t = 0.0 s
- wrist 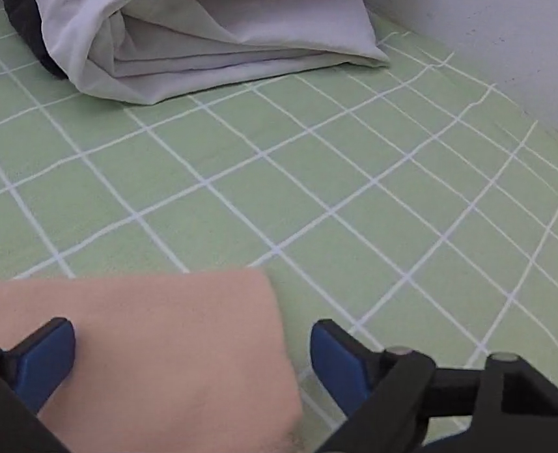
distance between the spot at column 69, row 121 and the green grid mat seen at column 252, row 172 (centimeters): 9.7
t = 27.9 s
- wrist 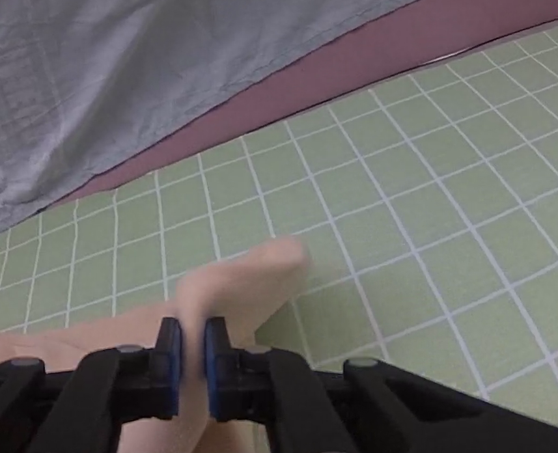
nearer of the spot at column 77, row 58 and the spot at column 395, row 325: spot at column 395, row 325
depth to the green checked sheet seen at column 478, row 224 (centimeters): 27.3
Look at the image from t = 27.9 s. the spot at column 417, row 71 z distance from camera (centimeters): 39.8
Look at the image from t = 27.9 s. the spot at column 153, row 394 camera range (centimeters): 9.0
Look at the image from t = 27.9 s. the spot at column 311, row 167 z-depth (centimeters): 34.7
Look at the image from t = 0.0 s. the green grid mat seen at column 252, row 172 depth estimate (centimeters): 23.2
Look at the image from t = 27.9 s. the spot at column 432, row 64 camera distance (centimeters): 40.1
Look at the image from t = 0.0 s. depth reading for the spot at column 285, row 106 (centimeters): 27.6
